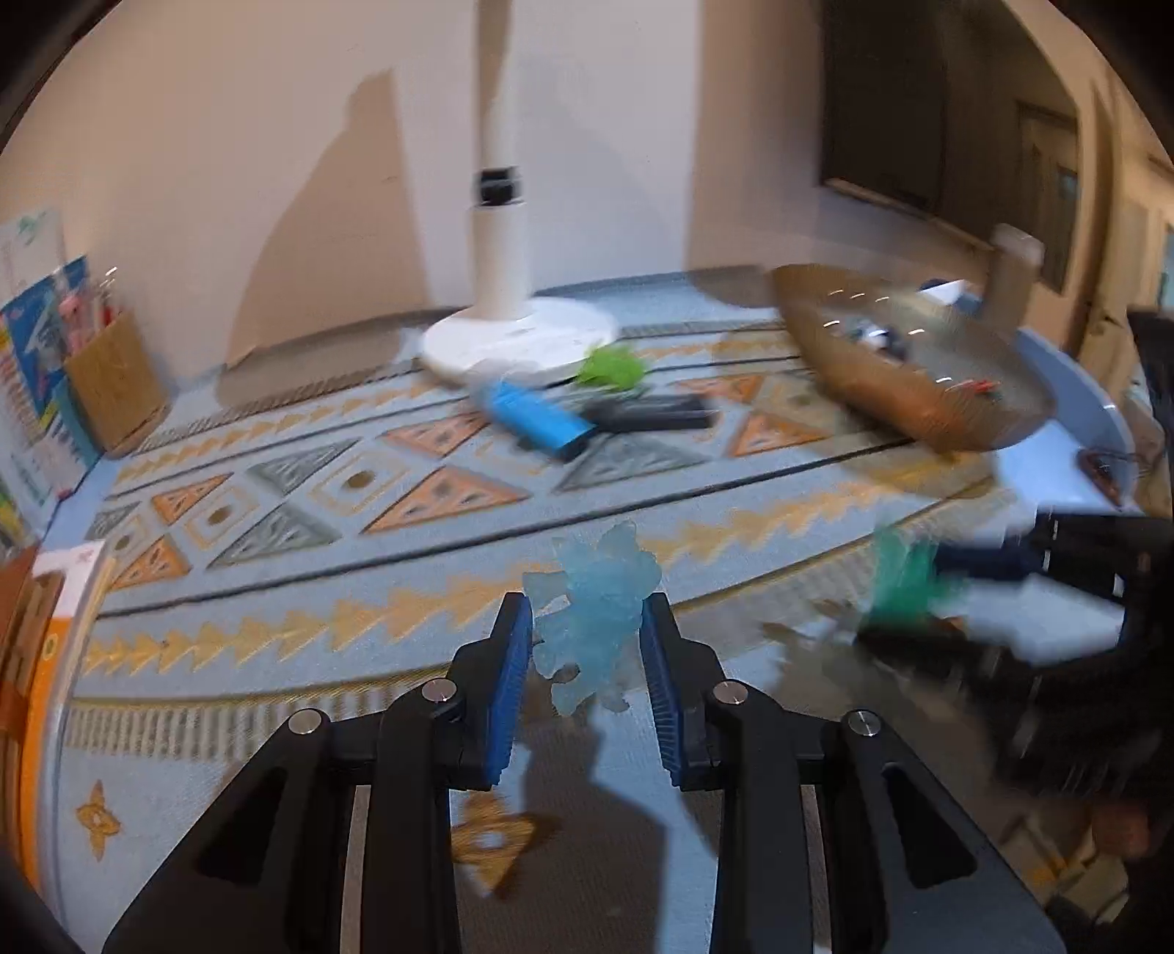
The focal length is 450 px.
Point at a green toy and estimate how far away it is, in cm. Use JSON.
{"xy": [609, 365], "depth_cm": 29.6}
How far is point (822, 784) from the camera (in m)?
0.061
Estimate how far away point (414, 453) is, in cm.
24.8
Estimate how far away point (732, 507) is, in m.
0.217
